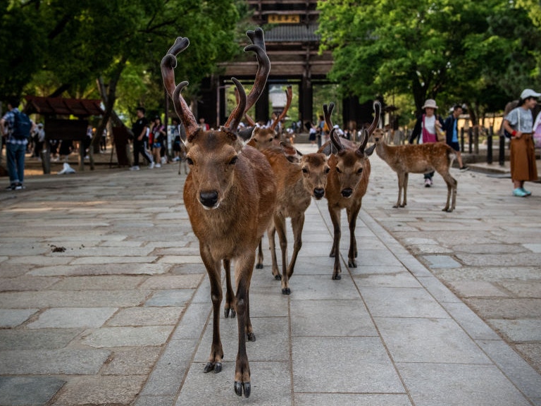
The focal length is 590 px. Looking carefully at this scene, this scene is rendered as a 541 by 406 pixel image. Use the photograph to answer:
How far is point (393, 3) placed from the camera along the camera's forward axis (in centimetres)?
2846

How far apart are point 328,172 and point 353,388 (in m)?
3.15

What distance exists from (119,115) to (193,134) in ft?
169

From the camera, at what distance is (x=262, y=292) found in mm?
5170

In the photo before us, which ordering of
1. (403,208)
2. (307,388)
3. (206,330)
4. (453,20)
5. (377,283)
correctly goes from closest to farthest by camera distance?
(307,388), (206,330), (377,283), (403,208), (453,20)

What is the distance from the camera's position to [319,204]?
37.6 ft

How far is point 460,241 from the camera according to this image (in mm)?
7421

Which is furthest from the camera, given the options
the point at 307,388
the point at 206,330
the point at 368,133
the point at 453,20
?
the point at 453,20

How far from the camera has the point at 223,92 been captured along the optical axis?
4859 centimetres

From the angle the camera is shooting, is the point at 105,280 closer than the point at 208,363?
No

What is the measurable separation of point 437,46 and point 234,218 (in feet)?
84.8

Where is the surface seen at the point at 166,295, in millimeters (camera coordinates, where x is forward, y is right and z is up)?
(5055, -891, -795)

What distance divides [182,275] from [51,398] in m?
2.62

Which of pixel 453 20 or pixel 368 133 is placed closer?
pixel 368 133

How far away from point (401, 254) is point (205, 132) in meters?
3.69

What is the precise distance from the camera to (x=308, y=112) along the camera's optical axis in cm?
4492

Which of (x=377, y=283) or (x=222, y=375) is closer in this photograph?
(x=222, y=375)

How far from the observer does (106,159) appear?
2770 centimetres

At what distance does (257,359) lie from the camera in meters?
3.64

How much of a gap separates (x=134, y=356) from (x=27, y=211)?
7.40 meters

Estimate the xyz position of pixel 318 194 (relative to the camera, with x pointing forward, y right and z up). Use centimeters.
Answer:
(541, 44, 8)

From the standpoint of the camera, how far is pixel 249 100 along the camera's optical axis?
399 cm

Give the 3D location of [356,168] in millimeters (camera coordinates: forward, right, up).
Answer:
(6084, 898, 363)
